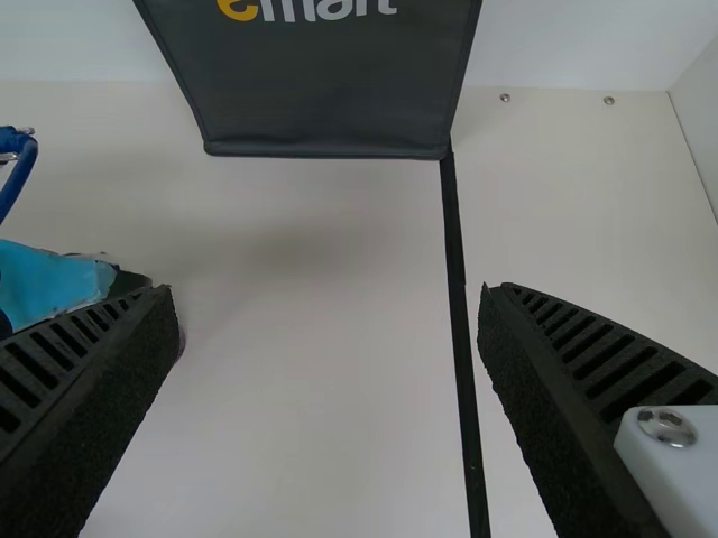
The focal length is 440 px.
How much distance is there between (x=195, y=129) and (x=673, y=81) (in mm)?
632

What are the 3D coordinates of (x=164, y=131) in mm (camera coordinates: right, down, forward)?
(-249, -174, 557)

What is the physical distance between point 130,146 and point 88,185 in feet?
0.231

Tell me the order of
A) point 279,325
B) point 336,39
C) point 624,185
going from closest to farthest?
point 336,39 → point 279,325 → point 624,185

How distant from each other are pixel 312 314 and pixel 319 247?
7.9 centimetres

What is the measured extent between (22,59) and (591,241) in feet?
2.435

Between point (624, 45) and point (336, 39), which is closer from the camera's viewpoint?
point (336, 39)

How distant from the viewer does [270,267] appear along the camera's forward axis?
1.566 ft

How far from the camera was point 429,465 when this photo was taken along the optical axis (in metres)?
0.395

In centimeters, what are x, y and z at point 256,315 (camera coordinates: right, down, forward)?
(-10.7, 4.8, 45.4)

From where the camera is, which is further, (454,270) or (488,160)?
(488,160)

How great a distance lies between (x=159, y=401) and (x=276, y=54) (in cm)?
34.7

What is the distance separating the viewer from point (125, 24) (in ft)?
1.713

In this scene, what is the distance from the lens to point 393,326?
17.74 inches

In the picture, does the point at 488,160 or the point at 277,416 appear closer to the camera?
the point at 277,416

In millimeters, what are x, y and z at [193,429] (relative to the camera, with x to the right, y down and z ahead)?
(-154, 150, 406)

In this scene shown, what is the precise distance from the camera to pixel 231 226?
19.64 inches

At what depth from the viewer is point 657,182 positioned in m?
0.531

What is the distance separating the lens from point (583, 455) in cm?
6.5

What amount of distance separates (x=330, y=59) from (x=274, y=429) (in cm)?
35.3

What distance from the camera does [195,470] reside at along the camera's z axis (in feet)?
1.285

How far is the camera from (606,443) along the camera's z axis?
6.6 centimetres

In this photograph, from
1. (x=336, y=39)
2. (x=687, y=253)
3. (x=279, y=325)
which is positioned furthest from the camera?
(x=687, y=253)
